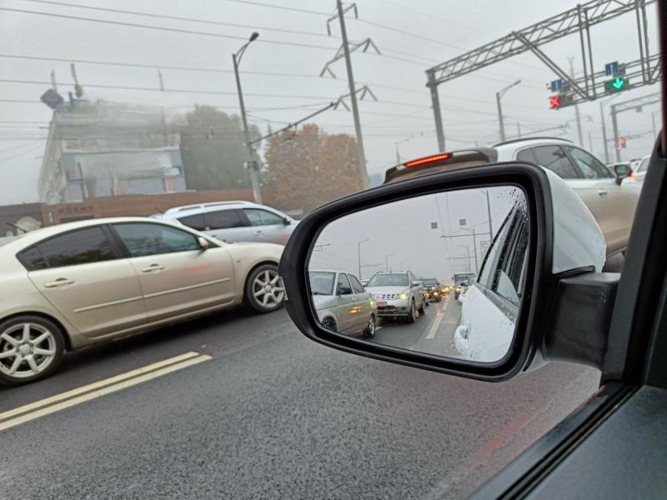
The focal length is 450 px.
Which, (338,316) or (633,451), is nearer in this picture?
(633,451)

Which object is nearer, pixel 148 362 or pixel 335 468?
pixel 335 468

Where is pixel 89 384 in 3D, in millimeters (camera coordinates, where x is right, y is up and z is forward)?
(-2199, -1214, 4086)

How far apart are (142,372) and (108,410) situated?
81 centimetres

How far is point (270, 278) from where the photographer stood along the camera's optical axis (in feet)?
20.9

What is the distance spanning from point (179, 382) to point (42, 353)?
163 cm

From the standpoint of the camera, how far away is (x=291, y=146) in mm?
48844

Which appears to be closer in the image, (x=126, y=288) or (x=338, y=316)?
(x=338, y=316)

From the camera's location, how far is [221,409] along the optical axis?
3.21 metres

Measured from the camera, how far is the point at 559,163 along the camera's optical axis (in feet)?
14.5

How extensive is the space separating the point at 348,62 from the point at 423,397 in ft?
73.6

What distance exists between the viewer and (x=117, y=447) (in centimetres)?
281

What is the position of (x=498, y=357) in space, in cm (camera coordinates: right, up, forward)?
(33, -21, 90)

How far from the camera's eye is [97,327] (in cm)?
480

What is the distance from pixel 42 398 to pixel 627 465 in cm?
443

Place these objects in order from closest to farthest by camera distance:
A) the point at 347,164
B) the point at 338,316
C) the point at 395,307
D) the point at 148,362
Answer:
the point at 395,307 → the point at 338,316 → the point at 148,362 → the point at 347,164

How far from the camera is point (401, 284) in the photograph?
1.01 metres

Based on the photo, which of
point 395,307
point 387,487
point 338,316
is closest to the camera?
point 395,307

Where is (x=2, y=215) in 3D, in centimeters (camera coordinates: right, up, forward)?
(-2857, 298, 3906)

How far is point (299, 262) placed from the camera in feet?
4.46

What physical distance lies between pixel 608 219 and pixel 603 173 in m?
2.26

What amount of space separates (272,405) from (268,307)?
10.1ft

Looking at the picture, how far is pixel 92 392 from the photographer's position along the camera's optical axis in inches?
152
